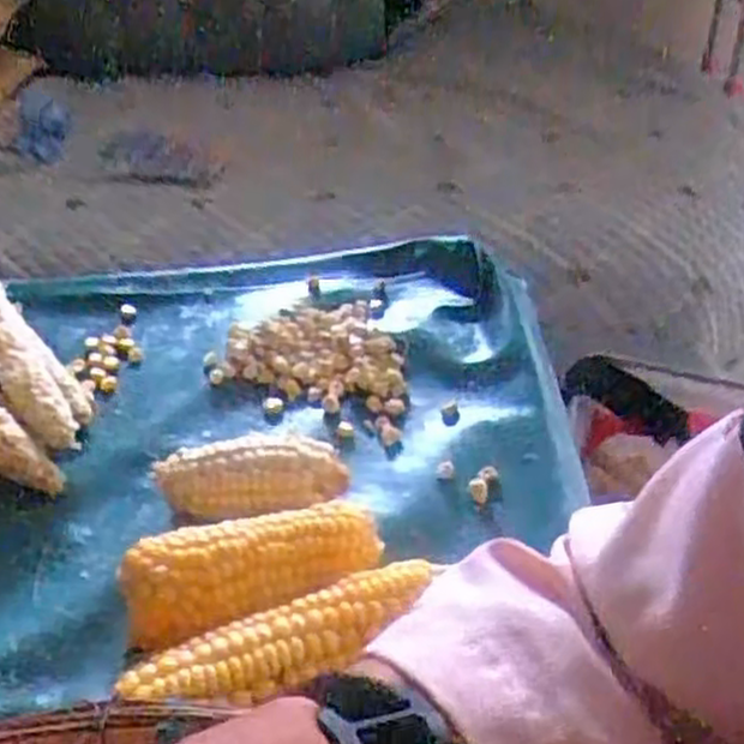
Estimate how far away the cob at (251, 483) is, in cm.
49.2
